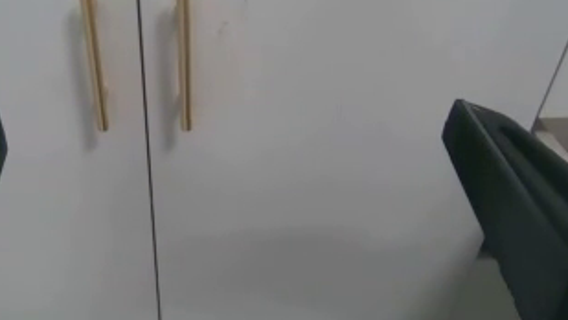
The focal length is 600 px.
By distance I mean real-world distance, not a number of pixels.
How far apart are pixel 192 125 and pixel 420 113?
0.233 m

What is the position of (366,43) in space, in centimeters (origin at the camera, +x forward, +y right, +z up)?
(57.3, 7.4, 10.9)

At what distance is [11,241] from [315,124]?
37.9 cm

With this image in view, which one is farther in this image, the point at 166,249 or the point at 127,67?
the point at 166,249

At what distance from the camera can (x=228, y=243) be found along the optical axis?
727 millimetres

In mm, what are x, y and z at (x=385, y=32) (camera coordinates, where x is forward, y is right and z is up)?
(569, 90, 118)

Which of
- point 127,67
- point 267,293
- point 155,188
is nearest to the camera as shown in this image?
point 127,67

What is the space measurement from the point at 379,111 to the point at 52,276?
44.2 centimetres

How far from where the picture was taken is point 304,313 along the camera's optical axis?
0.847 metres

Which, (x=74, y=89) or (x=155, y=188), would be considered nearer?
(x=74, y=89)

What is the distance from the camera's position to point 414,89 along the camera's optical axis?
2.027 feet

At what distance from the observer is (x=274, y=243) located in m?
0.739

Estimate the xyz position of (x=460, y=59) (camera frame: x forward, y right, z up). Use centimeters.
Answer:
(60.4, 16.6, 9.6)

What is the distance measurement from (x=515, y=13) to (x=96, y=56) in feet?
1.258

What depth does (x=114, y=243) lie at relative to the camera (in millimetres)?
697

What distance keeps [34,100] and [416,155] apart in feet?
1.335

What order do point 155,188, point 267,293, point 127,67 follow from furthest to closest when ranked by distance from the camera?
point 267,293 > point 155,188 > point 127,67

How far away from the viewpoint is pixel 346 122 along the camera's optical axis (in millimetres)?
632

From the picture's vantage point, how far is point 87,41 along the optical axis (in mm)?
493

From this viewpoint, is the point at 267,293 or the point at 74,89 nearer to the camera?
the point at 74,89

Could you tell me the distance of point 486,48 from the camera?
0.601 metres

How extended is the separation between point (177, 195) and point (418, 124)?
26.9 centimetres

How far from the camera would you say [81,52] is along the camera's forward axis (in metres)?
0.526
